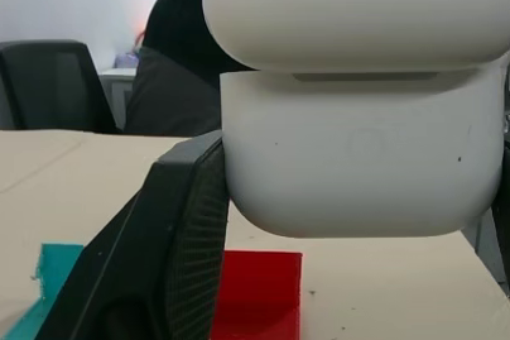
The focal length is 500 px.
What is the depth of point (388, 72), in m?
0.083
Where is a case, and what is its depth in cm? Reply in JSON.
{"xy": [364, 115], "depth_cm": 8.3}
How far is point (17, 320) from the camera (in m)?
0.270
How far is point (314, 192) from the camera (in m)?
0.084
